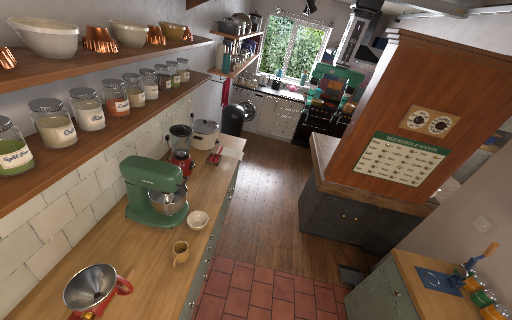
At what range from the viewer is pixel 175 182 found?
3.370ft

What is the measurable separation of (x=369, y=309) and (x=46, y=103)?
2.126 meters

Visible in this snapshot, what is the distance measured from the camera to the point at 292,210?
2.693 meters

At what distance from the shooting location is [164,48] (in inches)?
37.43

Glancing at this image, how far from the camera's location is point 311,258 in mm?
2184

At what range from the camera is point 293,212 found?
2668mm

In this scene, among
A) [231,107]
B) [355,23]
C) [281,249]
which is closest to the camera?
[355,23]

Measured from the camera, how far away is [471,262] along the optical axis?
1.091 m

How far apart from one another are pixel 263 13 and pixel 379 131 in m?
3.201

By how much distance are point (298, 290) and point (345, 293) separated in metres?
0.481

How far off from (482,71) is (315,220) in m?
1.702

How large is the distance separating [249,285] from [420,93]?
1.990 metres

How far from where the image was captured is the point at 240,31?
221.2cm

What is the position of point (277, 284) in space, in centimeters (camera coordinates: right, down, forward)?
(20.2, 117.0, 189.6)

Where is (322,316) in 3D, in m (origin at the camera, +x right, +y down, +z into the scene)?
(0.580, 1.365, 1.759)

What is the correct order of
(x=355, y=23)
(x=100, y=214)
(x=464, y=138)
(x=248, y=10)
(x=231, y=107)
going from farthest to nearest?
(x=248, y=10) > (x=231, y=107) > (x=355, y=23) > (x=464, y=138) > (x=100, y=214)

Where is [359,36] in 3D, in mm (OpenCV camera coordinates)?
(969, -1156, 1889)

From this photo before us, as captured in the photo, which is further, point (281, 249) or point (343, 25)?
point (343, 25)

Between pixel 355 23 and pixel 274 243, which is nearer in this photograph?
pixel 355 23

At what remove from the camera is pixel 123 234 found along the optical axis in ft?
3.521

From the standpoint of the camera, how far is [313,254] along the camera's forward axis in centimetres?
222.9

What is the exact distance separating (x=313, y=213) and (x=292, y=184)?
3.274 ft

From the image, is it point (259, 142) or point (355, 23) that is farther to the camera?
point (259, 142)
